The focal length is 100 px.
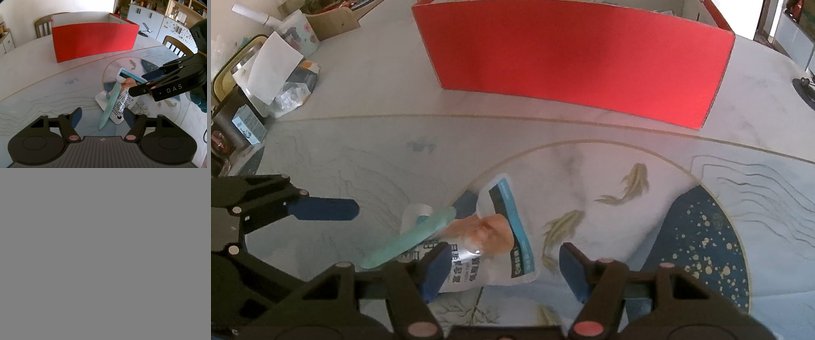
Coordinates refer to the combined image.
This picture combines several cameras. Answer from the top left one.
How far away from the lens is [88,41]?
233mm

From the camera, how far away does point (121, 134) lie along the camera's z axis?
0.150 m

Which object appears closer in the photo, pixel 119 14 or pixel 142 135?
pixel 142 135

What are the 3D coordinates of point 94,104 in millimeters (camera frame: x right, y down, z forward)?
(-14, 36, 183)

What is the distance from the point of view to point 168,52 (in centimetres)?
40.8

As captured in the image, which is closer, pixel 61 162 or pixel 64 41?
pixel 61 162

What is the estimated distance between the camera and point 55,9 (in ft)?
2.091

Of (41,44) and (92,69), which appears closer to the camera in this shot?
(92,69)

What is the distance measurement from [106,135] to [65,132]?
0.343 feet

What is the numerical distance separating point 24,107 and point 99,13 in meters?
0.441

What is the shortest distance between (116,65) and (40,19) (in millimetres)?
899

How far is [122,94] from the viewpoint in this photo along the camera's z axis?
17.7cm

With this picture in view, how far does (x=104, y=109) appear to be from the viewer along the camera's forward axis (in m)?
0.172

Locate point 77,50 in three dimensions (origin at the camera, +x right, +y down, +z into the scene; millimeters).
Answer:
(-66, -93, 239)

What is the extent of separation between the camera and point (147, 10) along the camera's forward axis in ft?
4.734

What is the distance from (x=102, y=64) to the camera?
257 millimetres

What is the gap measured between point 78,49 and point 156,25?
6.863ft
